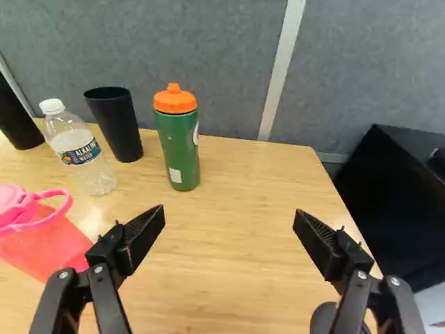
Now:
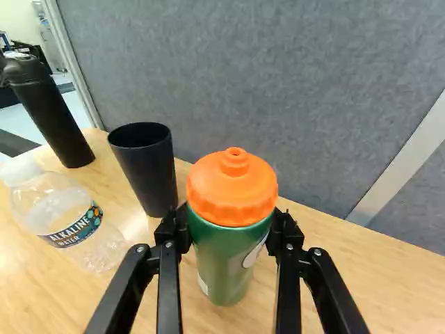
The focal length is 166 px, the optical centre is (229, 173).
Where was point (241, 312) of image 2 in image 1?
[205, 186]
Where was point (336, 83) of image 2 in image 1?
[227, 51]
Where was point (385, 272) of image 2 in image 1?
[276, 156]
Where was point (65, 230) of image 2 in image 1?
[85, 147]
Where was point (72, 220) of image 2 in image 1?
[87, 141]
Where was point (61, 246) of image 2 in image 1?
[80, 162]
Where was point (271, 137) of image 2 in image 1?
[199, 94]
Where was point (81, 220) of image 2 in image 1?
[92, 142]
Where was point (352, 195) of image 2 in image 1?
[256, 124]
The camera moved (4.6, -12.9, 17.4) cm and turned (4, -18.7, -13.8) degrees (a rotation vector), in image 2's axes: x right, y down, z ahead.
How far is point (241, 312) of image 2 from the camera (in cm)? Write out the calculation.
Same point in image 1: (205, 186)
Lens distortion: small
With the camera's turn undone = (205, 186) rotated by (-4, 18.7, 13.8) degrees = (255, 198)
Shift in y = 198 - 312 = -114 px
Pixels from centre = 198 - 173 = 25 px
Depth = (focal length × move down - pixels from centre × move ahead) / shift = (166 × (-12.9) - 25 × 17.4) / (-114) = (-2141.4 - 435) / (-114) = -2576.4 / (-114) = 22.6 cm
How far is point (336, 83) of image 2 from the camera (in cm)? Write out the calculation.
Same point in image 1: (227, 51)
Lens distortion: small
With the camera's turn undone = (227, 51) rotated by (-4, 18.7, 13.8) degrees = (311, 69)
Shift in x = 311 - 336 = -25 px
Pixels from centre = 311 - 229 = 82 px
Depth = (focal length × move right - pixels from centre × move ahead) / shift = (166 × 4.6 - 82 × 17.4) / (-25) = (763.6 - 1426.8) / (-25) = -663.2 / (-25) = 26.5 cm
